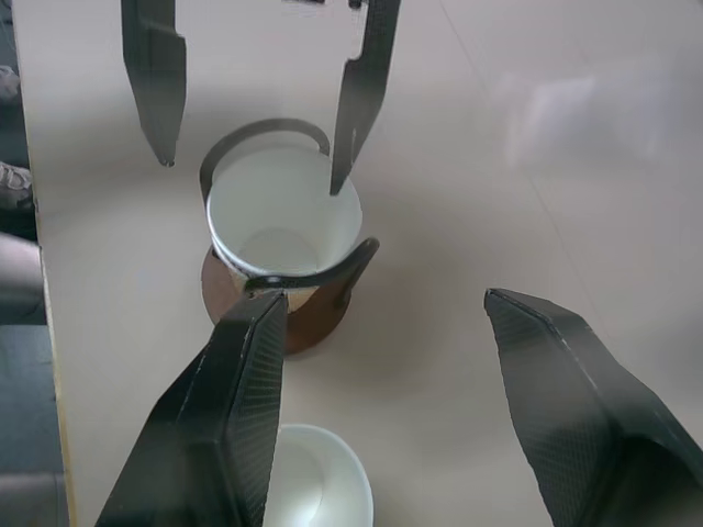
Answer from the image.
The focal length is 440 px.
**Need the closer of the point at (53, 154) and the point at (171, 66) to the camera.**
The point at (171, 66)

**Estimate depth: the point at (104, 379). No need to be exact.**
27 centimeters

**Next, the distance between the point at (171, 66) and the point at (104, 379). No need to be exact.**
20 centimeters

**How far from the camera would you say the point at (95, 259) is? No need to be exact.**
29 centimeters

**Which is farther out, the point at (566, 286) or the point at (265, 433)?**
The point at (566, 286)

